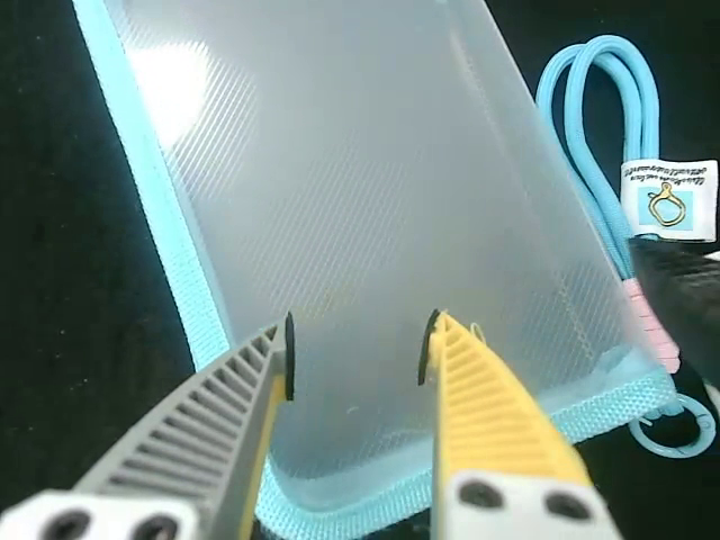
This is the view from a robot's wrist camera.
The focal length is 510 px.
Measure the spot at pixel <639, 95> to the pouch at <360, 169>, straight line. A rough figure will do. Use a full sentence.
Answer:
Measured in 3D, the distance from the spot at pixel <639, 95> to the pouch at <360, 169> is 12cm.
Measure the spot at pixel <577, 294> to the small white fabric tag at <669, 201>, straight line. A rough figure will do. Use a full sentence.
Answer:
Measured in 3D, the distance from the spot at pixel <577, 294> to the small white fabric tag at <669, 201> is 6cm.
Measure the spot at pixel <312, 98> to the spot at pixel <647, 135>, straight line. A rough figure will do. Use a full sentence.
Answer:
Measured in 3D, the distance from the spot at pixel <312, 98> to the spot at pixel <647, 135> is 13cm.
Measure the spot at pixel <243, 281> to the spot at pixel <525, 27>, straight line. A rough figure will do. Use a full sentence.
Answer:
Measured in 3D, the distance from the spot at pixel <243, 281> to the spot at pixel <525, 27> is 15cm.
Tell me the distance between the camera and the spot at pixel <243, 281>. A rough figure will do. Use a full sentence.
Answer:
The distance between the camera and the spot at pixel <243, 281> comes out to 16cm.
